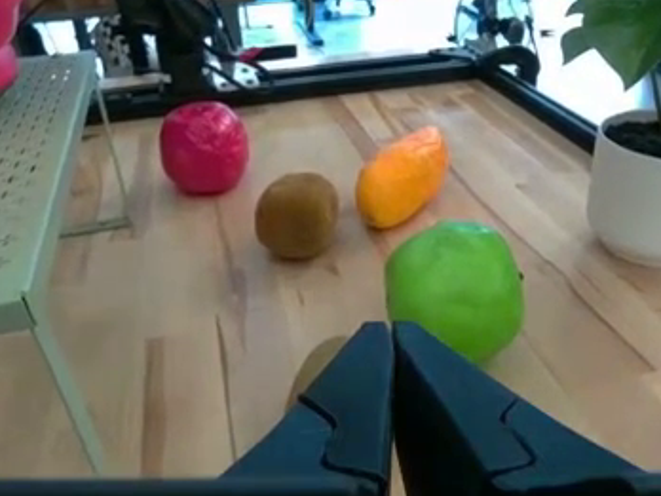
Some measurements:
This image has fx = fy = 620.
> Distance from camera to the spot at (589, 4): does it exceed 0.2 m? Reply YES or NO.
YES
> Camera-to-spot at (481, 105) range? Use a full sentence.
The distance from the camera to the spot at (481, 105) comes out to 0.707 m.
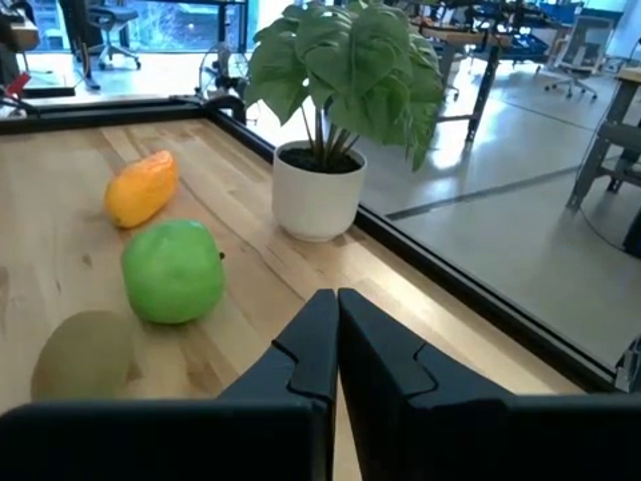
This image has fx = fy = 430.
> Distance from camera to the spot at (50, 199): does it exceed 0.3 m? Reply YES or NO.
YES
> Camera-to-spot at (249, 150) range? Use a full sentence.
The distance from the camera to the spot at (249, 150) comes out to 0.665 m.
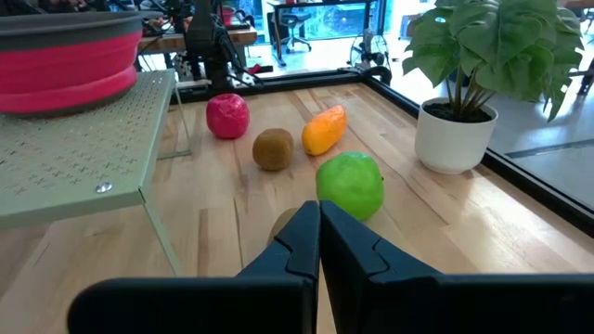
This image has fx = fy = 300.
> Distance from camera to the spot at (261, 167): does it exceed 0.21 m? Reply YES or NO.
YES
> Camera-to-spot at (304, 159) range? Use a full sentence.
The distance from the camera to the spot at (304, 159) comes out to 0.472 m.
